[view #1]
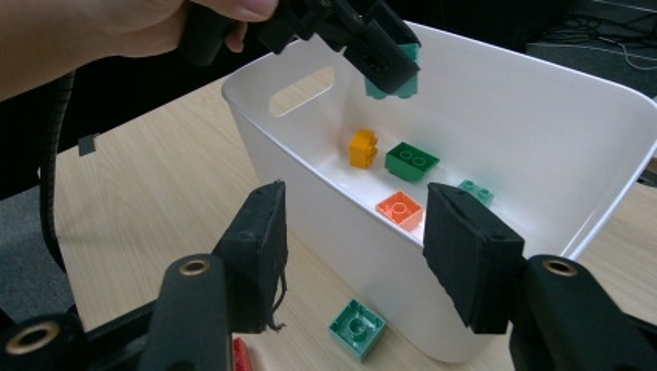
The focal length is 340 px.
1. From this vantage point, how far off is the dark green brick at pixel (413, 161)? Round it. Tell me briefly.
Maybe 0.35 m.
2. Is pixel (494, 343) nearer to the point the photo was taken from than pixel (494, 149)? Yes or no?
Yes
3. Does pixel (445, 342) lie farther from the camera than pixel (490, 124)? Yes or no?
No
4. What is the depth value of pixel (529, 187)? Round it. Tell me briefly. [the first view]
About 0.29 m.
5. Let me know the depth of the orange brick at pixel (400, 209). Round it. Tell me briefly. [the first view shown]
About 0.31 m.
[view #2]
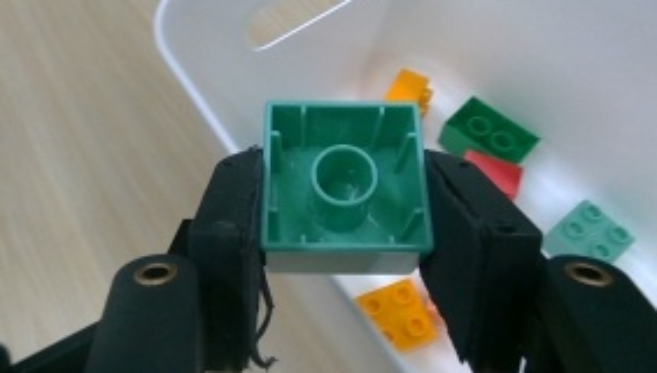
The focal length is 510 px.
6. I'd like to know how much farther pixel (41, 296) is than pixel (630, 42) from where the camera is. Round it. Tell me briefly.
by 0.06 m
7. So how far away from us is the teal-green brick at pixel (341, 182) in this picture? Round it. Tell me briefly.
The camera is 0.10 m from the teal-green brick at pixel (341, 182).
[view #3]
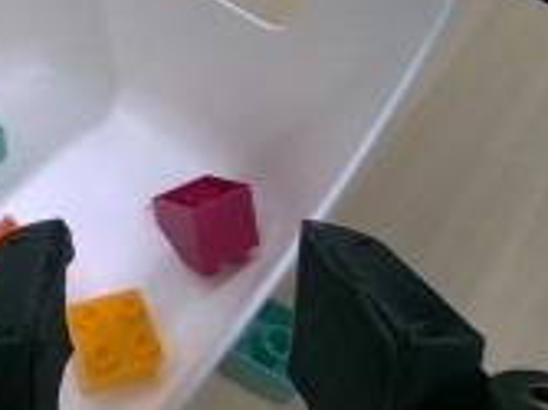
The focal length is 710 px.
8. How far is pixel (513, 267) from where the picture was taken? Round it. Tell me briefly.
0.38 m, roughly.
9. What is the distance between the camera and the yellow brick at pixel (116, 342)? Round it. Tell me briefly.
Approximately 0.26 m.
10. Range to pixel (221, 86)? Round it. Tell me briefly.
Somewhere near 0.32 m.
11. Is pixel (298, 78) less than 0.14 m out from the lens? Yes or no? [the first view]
No
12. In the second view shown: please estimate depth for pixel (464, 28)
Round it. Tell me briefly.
0.30 m.
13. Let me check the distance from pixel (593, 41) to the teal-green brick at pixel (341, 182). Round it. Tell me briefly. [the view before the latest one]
I'd say 0.20 m.
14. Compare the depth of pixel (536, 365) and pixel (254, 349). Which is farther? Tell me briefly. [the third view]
I think pixel (536, 365).
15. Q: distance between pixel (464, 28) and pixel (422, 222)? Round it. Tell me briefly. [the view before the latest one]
0.24 m or so.
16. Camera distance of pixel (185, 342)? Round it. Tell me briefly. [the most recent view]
0.29 m, roughly.
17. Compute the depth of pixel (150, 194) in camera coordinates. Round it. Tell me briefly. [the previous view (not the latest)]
I'd estimate 0.32 m.
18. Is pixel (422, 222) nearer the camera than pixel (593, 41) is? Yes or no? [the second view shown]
Yes
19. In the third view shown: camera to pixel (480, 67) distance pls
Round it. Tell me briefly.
I'd estimate 0.46 m.
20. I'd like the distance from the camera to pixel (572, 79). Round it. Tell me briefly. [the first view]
Depth: 0.23 m.
